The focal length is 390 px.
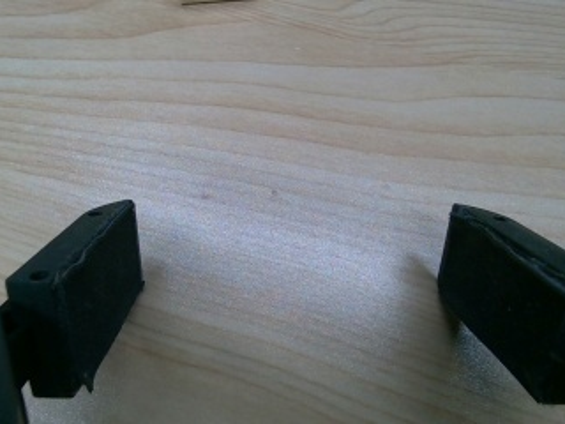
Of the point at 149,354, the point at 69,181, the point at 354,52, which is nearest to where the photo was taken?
the point at 149,354

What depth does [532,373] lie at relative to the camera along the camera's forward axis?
6.8 cm

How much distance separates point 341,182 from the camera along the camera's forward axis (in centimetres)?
11.7

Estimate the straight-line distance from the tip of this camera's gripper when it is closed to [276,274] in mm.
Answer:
15

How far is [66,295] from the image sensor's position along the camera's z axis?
0.058 metres

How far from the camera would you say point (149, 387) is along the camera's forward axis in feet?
0.288

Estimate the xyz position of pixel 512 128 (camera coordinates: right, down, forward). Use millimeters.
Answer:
(75, -28, 131)

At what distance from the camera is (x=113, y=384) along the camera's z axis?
0.087 meters

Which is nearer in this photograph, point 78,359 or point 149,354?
point 78,359

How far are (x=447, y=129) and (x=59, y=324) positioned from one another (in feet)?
0.400

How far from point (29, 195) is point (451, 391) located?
0.409 feet

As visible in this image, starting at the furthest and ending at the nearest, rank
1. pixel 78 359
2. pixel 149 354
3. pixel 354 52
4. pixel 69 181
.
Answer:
pixel 354 52
pixel 69 181
pixel 149 354
pixel 78 359

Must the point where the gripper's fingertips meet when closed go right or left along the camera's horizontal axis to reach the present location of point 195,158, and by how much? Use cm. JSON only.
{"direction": "left", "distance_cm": 2.8}

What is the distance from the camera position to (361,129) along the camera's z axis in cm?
12.6

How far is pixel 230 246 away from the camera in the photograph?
4.14 inches

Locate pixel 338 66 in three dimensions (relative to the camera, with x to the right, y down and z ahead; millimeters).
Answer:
(20, -52, 139)

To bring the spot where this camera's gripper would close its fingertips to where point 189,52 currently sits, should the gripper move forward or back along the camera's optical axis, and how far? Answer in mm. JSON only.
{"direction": "forward", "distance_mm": 26}

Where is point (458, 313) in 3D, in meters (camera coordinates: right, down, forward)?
(0.042, 0.024, 0.094)

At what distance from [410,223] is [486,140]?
0.139 feet

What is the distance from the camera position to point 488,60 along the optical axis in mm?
145

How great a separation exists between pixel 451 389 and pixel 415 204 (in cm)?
5.0

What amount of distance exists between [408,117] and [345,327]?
0.241ft

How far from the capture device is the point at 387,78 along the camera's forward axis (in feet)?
0.453

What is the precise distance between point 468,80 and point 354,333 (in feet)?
0.329

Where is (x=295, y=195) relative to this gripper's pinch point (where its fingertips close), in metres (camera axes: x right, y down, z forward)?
(0.002, -0.011, 0.001)

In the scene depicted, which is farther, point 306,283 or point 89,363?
point 306,283

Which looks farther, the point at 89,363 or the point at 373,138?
the point at 373,138
